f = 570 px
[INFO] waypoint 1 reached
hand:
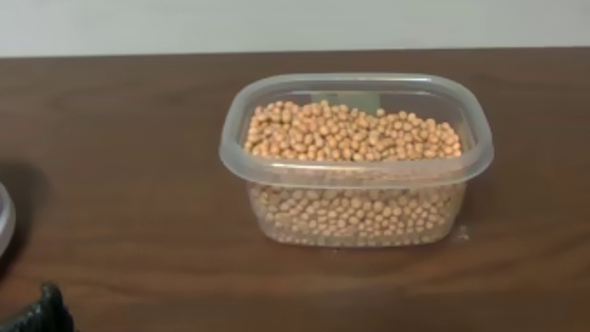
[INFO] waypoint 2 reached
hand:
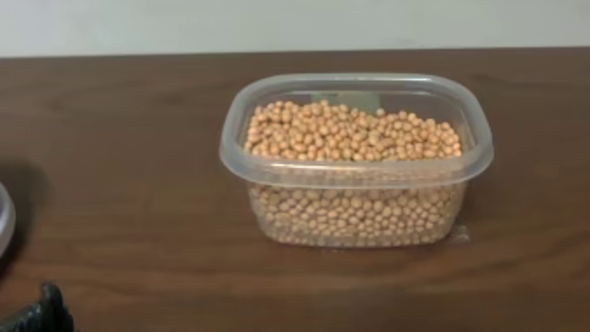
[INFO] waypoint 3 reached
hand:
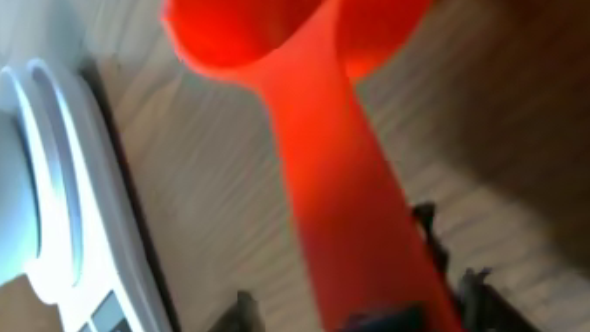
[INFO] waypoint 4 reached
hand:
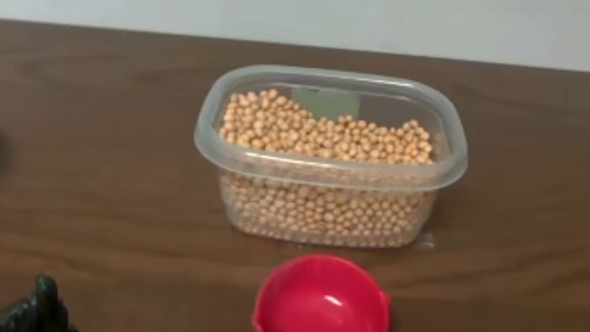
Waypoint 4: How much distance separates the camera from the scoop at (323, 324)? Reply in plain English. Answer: 29.1 cm from the camera.
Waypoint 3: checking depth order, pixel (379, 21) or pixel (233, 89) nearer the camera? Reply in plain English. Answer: The nearer one is pixel (379, 21).
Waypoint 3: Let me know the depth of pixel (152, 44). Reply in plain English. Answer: About 25.2 cm.
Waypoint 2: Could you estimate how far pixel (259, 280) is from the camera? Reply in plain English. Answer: That's 34.0 cm.
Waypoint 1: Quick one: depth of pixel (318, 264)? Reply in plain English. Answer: Close to 34.8 cm.
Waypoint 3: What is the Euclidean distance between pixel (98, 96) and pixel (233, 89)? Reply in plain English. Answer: That's roughly 15.7 cm.
